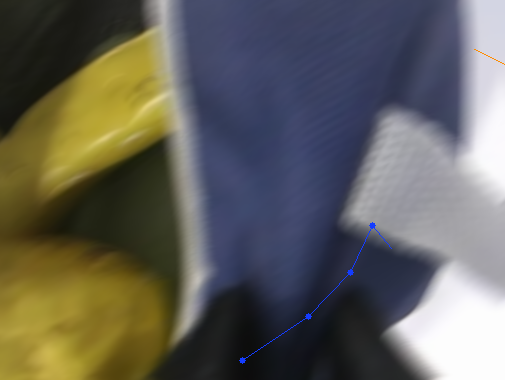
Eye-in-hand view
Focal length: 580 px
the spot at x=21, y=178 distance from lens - 178 millimeters.
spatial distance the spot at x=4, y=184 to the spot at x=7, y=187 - 1 millimeter.
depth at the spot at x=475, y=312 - 249 millimeters.
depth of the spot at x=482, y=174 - 247 millimeters.
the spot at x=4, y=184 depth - 179 millimeters.
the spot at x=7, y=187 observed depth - 179 millimeters.
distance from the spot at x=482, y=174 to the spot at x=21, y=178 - 180 millimeters.
